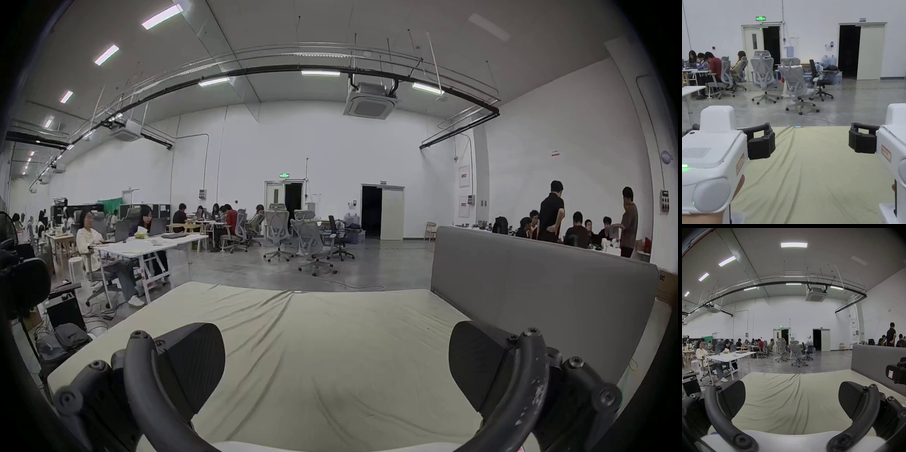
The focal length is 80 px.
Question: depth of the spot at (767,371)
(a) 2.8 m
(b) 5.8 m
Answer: (a) 2.8 m

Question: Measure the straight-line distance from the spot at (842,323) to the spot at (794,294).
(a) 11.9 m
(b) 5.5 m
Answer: (b) 5.5 m

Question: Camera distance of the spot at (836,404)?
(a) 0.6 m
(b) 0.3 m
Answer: (a) 0.6 m

